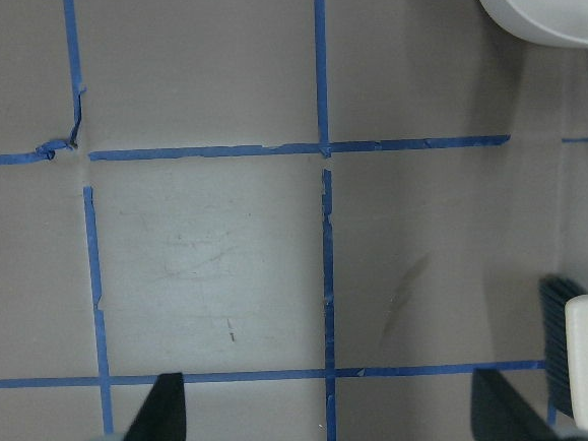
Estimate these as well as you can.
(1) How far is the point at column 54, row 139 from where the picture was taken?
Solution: 461 mm.
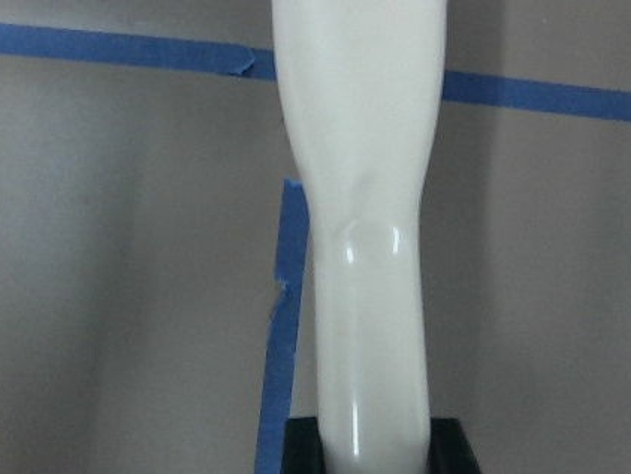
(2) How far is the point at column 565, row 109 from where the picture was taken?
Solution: 229 mm.
